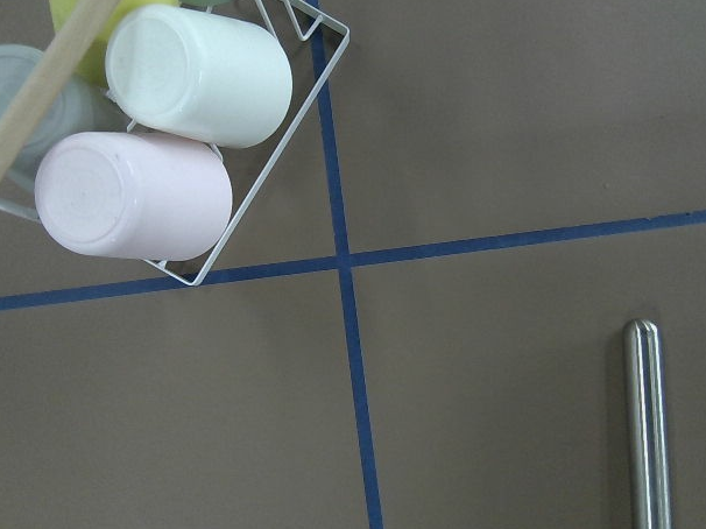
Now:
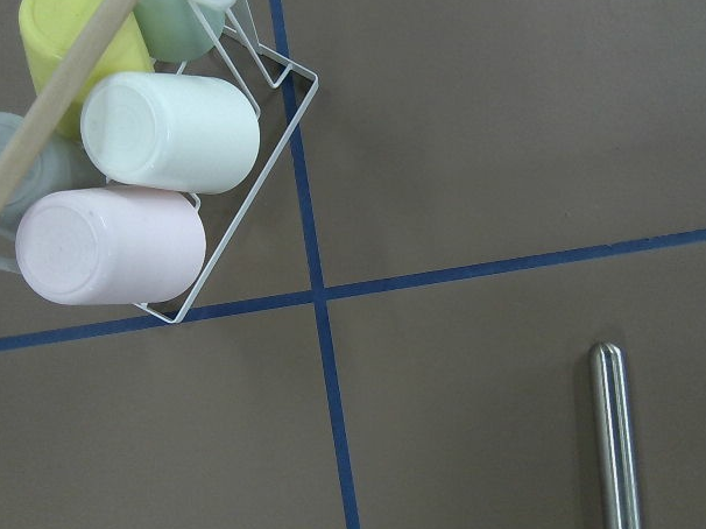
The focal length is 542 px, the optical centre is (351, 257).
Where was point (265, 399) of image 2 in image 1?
[285, 366]
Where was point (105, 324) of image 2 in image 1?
[120, 284]
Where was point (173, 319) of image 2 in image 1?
[191, 282]
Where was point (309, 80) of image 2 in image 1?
[339, 34]
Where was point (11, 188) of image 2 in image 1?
[31, 125]
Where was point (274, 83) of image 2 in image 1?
[303, 35]
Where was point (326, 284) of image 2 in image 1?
[352, 250]
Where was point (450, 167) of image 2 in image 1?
[485, 131]
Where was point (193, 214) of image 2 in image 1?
[221, 168]
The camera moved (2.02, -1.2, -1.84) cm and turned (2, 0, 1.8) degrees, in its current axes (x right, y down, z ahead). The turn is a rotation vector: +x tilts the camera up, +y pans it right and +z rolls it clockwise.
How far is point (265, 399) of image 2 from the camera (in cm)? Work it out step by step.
In image 1: (285, 366)
Lens distortion: small
Corrected for the turn = (285, 366) rotated by (-2, 0, -1.8) degrees = (288, 388)
Shift in x = 288 - 265 = 23 px
Pixels from centre = 288 - 351 = -63 px
Depth = (focal length · move right - pixels from centre · move ahead) / shift = (542 · 2.02 - (-63) · (-1.84)) / 23 = (1094.84 - 115.92) / 23 = 978.92 / 23 = 42.6 cm
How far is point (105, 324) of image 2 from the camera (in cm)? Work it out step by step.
In image 1: (120, 284)
Lens distortion: small
Corrected for the turn = (120, 284) rotated by (-2, 0, -1.8) degrees = (121, 310)
Shift in x = 121 - 105 = 16 px
Pixels from centre = 121 - 351 = -230 px
Depth = (focal length · move right - pixels from centre · move ahead) / shift = (542 · 2.02 - (-230) · (-1.84)) / 16 = (1094.84 - 423.2) / 16 = 671.64 / 16 = 42.0 cm
